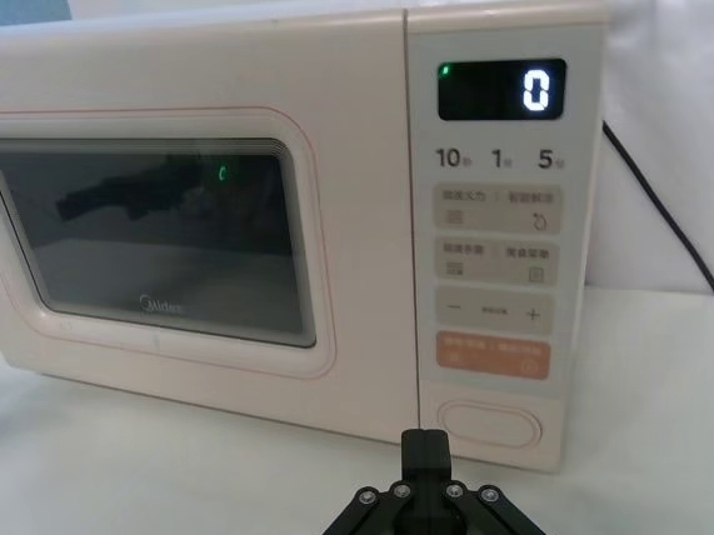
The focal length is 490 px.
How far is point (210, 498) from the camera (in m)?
0.290
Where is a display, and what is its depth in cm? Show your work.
Pixel: (502, 90)
Edges: (438, 90), (564, 90)
Span in the image = 564 − 438 = 126 px
True span ≈ 5.3 cm
Depth = focal length × true span / span in the image = 490 × 5.3 / 126 = 20.6 cm
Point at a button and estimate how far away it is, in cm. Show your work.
Pixel: (489, 423)
Edges: (437, 415), (542, 434)
Span in the image = √((542 − 437)² + (434 − 415)²) = 107 px
True span ≈ 5.9 cm
Depth = focal length × true span / span in the image = 490 × 5.9 / 107 = 27.0 cm
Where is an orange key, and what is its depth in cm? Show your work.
Pixel: (492, 355)
Edges: (436, 347), (549, 361)
Span in the image = √((549 − 436)² + (361 − 347)²) = 114 px
True span ≈ 5.9 cm
Depth = focal length × true span / span in the image = 490 × 5.9 / 114 = 25.4 cm
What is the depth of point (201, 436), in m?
0.339
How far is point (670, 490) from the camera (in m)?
0.282
